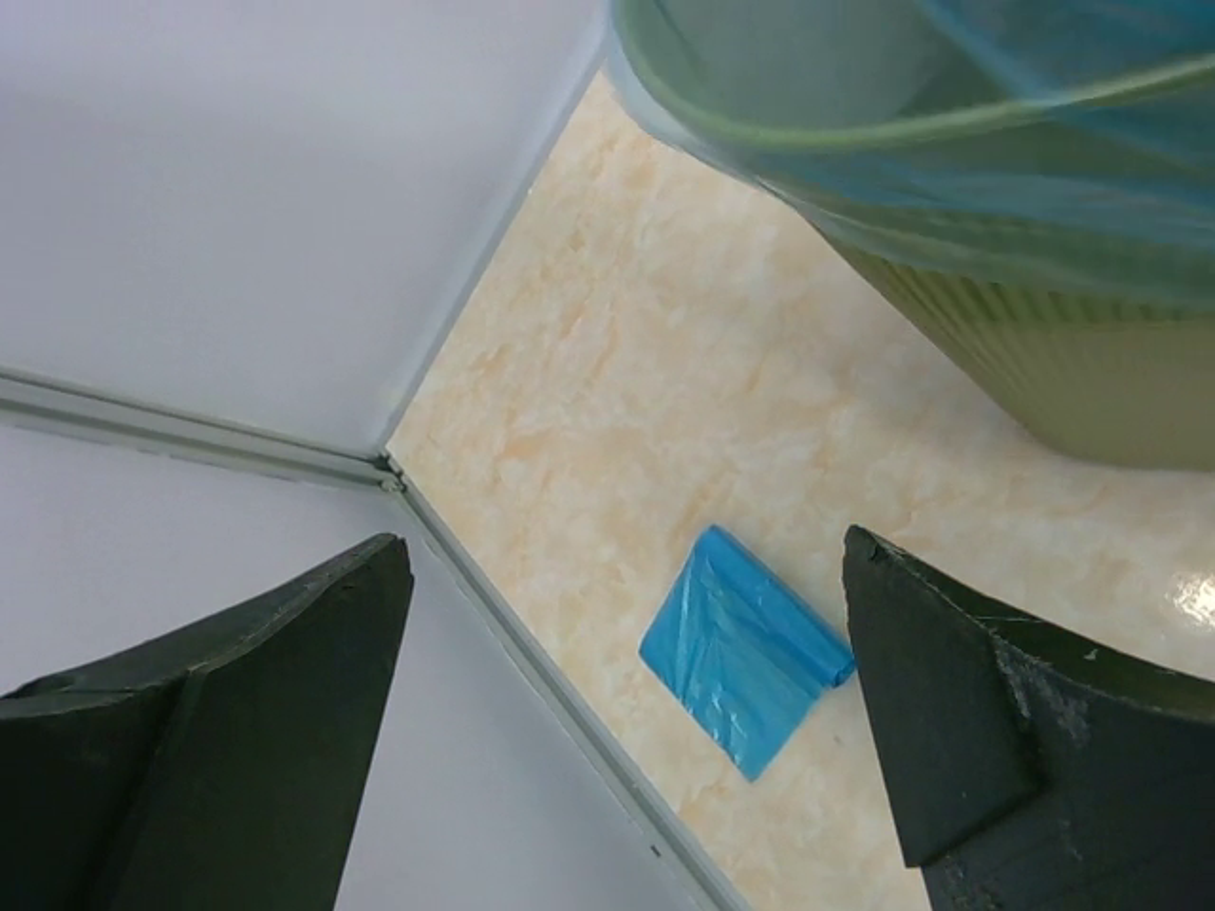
How far should the jaws open to grab the tiny blue scrap?
Answer:
Somewhere near 0.110 m.
Camera distance of the tiny blue scrap?
Answer:
I'd say 0.440 m.
